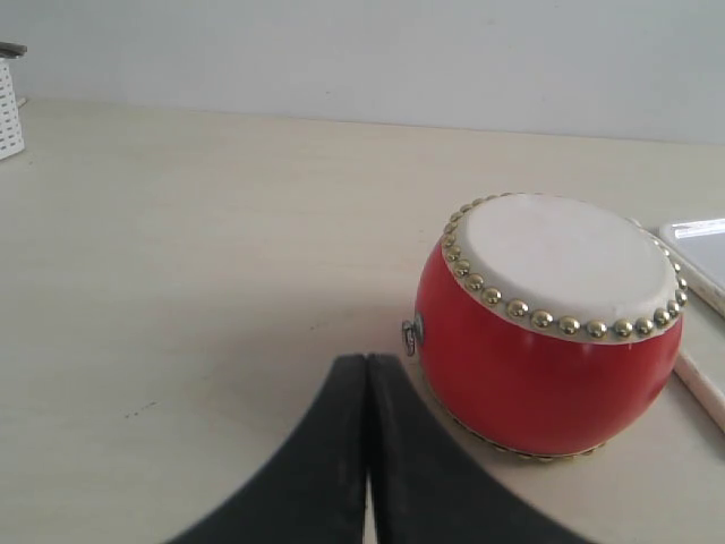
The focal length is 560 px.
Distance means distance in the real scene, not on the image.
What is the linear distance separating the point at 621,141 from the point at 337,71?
35.1 cm

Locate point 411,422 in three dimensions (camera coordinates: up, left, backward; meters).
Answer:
(-0.027, -0.008, -0.087)

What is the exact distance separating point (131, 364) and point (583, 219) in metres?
0.28

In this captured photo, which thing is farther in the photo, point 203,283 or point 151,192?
point 151,192

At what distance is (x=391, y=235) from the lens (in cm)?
47.5

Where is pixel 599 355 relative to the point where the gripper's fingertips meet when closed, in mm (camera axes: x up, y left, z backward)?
(-13, -97, -113)

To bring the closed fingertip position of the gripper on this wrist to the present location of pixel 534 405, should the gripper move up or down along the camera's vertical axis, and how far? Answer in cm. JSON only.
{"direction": "down", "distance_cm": 3.9}

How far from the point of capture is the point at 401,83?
2.110 feet

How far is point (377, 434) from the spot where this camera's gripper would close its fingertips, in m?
0.03

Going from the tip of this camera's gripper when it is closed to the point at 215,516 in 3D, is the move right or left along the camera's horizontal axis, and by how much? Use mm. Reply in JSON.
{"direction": "left", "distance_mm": 18}

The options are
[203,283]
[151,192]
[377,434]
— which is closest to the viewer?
[377,434]

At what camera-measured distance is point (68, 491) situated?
274 mm

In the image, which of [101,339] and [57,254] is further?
[57,254]

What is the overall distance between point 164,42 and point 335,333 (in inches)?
16.53

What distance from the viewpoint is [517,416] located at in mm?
260

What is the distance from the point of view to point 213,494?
0.910 ft

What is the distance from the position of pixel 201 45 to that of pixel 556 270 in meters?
0.50

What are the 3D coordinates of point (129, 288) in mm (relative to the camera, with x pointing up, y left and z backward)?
(-30, 163, -396)

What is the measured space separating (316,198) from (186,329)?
193 mm

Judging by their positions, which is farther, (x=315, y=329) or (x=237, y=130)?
(x=237, y=130)

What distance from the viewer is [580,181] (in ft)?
1.91

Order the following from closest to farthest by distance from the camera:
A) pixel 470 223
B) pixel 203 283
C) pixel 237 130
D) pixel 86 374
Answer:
1. pixel 470 223
2. pixel 86 374
3. pixel 203 283
4. pixel 237 130

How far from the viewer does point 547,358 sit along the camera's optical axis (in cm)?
23.8

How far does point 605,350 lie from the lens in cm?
23.2

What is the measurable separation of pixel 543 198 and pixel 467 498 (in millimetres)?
278

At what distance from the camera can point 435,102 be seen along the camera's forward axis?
65.7 centimetres

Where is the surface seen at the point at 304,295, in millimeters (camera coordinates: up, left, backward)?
(-35, 41, -404)
